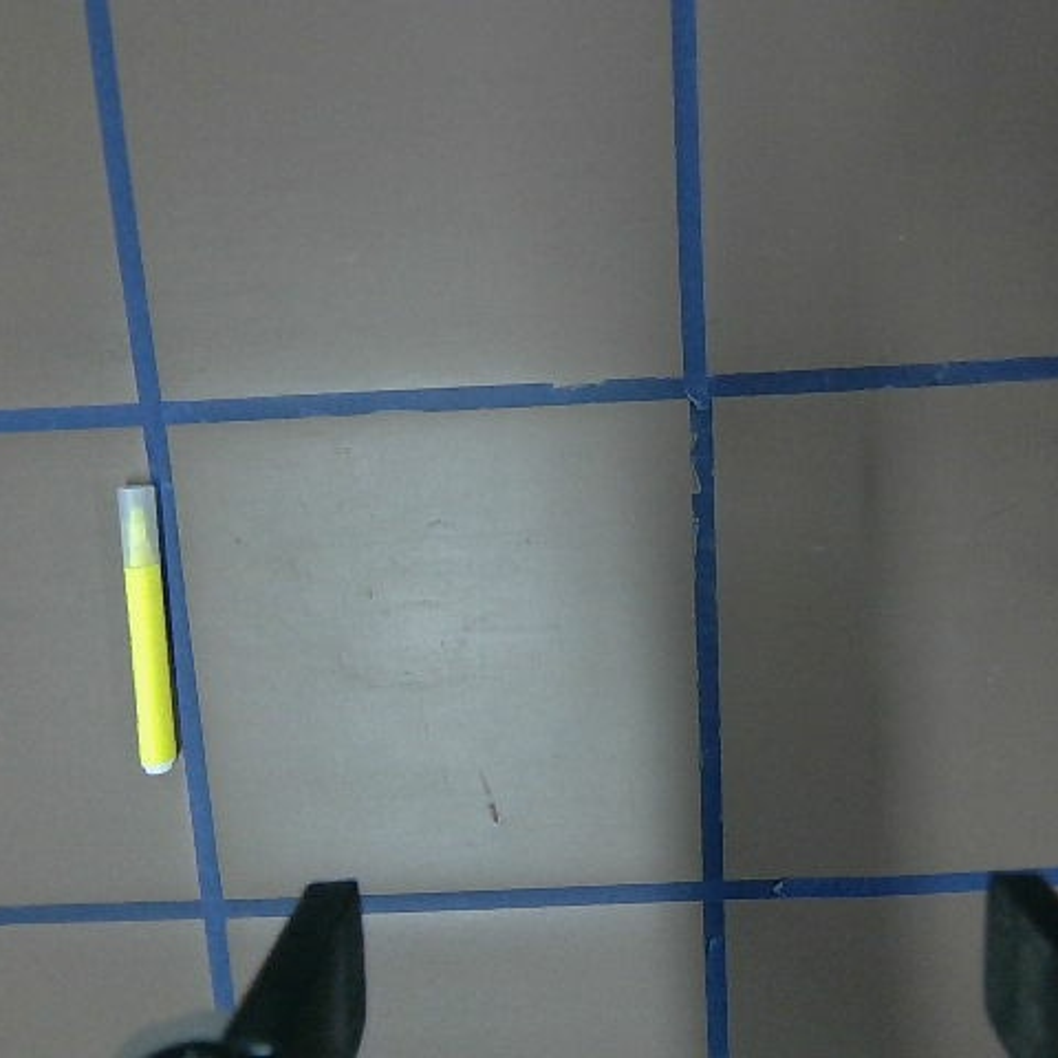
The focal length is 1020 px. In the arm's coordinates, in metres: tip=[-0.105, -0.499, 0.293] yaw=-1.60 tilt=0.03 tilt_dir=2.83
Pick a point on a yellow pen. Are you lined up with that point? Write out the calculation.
Yellow pen: at (137, 497)
Spot straight below the gripper: (626, 562)
Error right in the image ≈ -0.216 m
Error up in the image ≈ 0.036 m
Image right, in the arm's axes = (cos(yaw), sin(yaw)) = (cos(-1.60), sin(-1.60)) = (-0.029, -1.000)
Image up, in the arm's axes = (-sin(yaw), cos(yaw)) = (1.000, -0.029)
Move = error right × image right + error up × image up = -0.216 × (-0.029, -1.000) + 0.036 × (1.000, -0.029) = (0.042, 0.215) m
Target = tip + move = (-0.105, -0.499) + (0.042, 0.215) = (-0.063, -0.284) m
Distance to move = √(0.042² + 0.215²) = 0.219 m
Lined up (within 0.02 m)? 0.219 ≥ 0.02, so no
